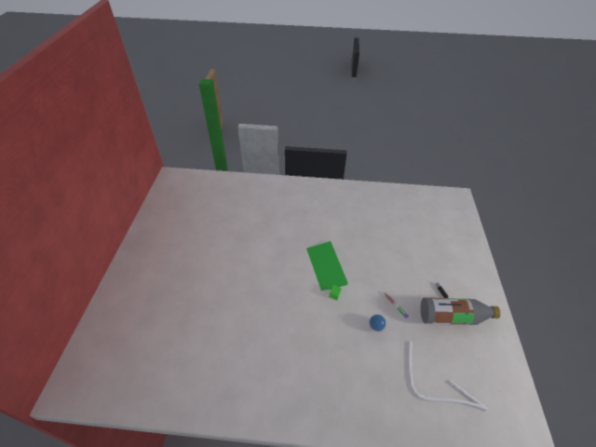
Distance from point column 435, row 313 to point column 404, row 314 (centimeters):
7.6
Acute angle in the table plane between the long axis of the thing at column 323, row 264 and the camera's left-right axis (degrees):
75
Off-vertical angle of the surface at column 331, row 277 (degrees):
81
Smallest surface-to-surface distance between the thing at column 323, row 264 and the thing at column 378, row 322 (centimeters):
11.1
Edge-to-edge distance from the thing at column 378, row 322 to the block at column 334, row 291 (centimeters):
9.4
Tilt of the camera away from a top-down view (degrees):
42
